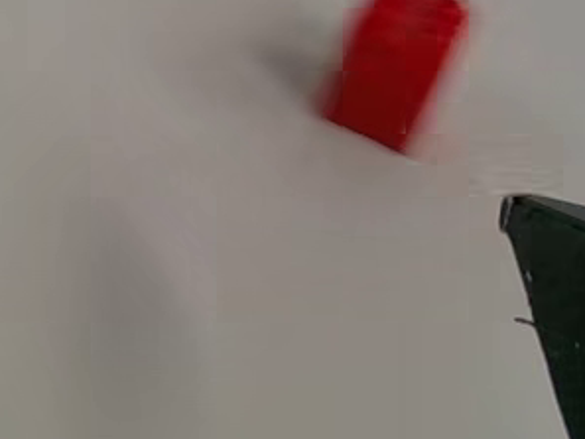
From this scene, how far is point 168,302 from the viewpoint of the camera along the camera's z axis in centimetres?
18.3

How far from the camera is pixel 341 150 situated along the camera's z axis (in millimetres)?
229

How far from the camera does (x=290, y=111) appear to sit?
236 millimetres

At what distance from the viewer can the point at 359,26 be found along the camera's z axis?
0.707 feet

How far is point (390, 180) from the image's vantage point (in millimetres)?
223
